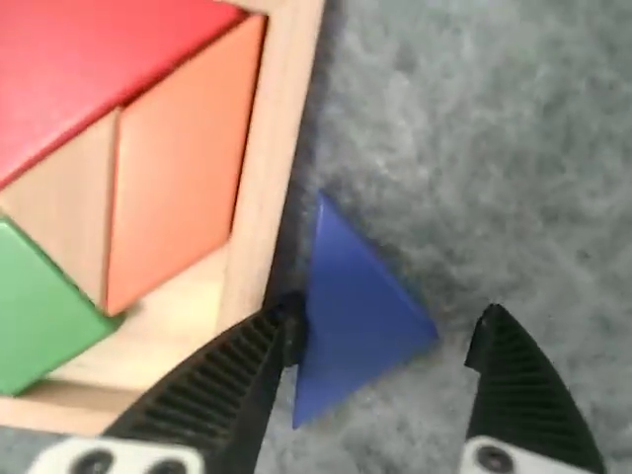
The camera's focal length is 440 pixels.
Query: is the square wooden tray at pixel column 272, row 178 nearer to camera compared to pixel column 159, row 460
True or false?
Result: False.
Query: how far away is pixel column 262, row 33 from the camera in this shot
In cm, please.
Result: About 8.9 centimetres.
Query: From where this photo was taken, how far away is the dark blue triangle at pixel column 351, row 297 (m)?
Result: About 0.109 metres.
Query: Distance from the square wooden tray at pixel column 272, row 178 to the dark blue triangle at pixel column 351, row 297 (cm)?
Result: About 3.5 centimetres.
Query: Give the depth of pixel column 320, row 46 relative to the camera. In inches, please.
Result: About 3.8 inches.
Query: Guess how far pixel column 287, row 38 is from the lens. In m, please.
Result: About 0.089 metres.
